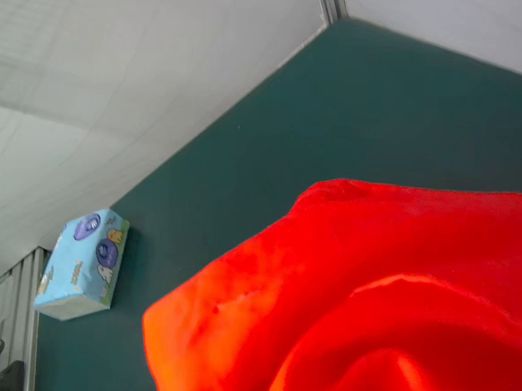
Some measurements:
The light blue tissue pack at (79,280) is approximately 105 millimeters in width.
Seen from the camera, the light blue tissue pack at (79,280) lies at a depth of 405 millimeters.
